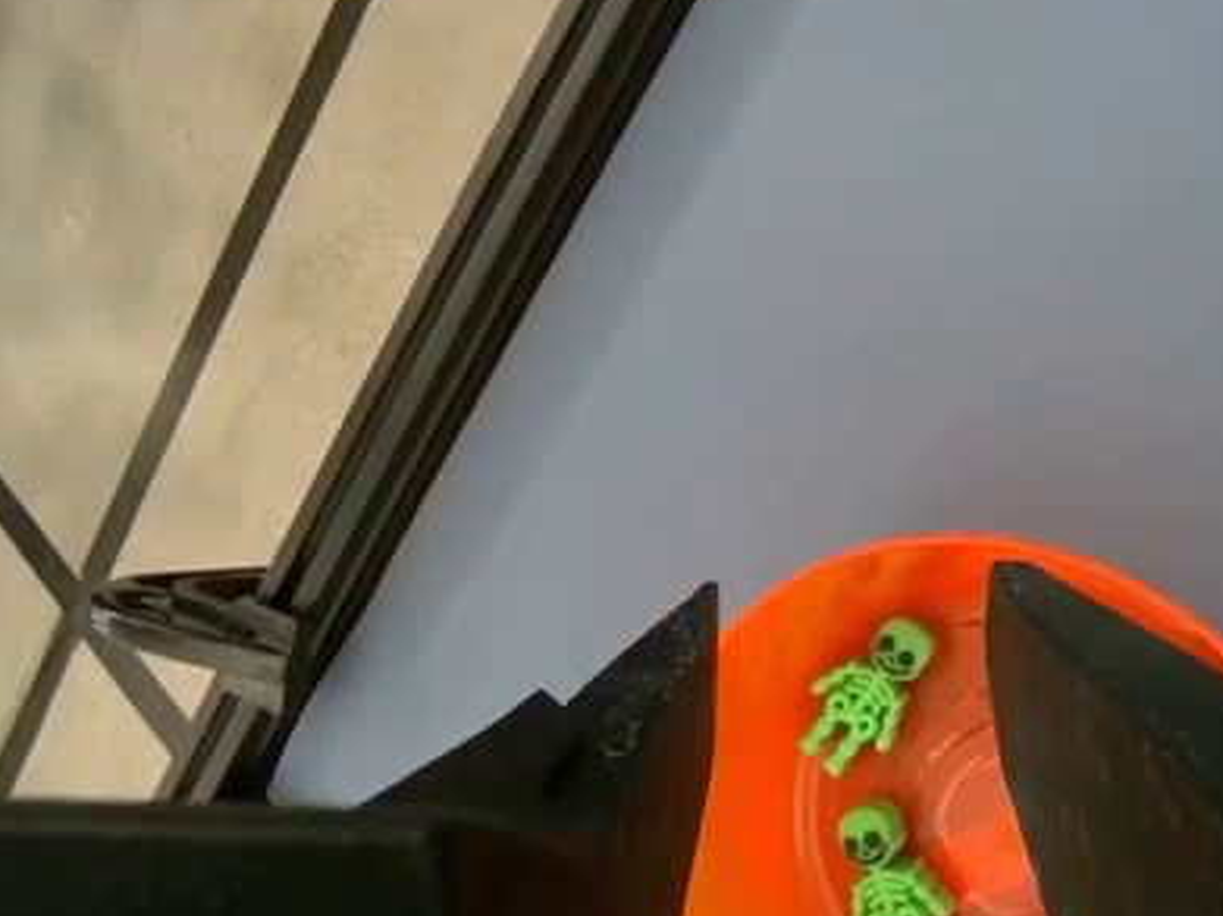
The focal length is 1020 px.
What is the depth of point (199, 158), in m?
1.61
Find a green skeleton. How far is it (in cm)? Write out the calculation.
Position in the image: (863, 691)
Edges: (840, 667), (898, 724)
Size in pixels = √((898 − 840)² + (724 − 667)²) = 81 px
Real size ≈ 1.5 cm
Distance = focal length × real size ÷ size in pixels = 1020 × 1.5 ÷ 81 = 18.9 cm
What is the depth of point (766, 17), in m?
0.23
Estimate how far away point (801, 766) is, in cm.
20.4
